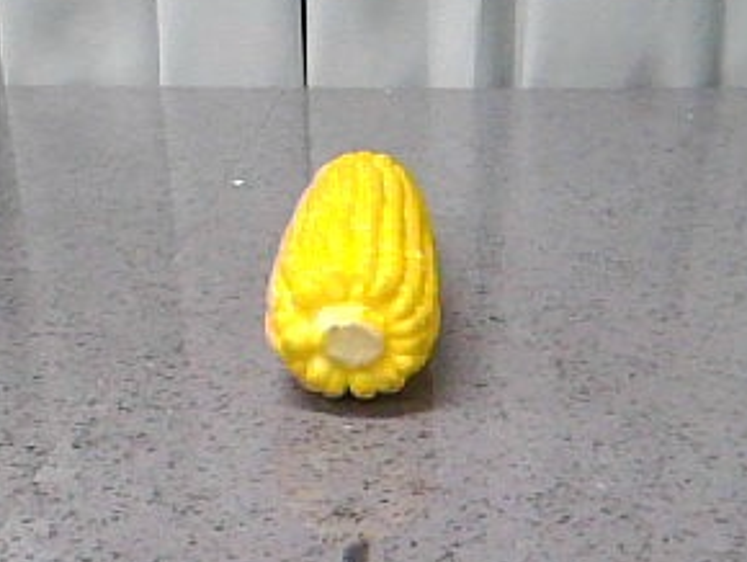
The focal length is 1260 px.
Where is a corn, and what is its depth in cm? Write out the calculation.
Pixel: (354, 271)
Opposite edges: (269, 275), (439, 275)
Apparent span = 439 - 269 = 170 px
Actual span ≈ 5.0 cm
Distance from the camera = focal length · actual span / apparent span = 1260 · 5.0 / 170 = 37.1 cm
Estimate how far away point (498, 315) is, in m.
0.44
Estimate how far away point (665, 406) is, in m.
0.37
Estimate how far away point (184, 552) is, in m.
0.30
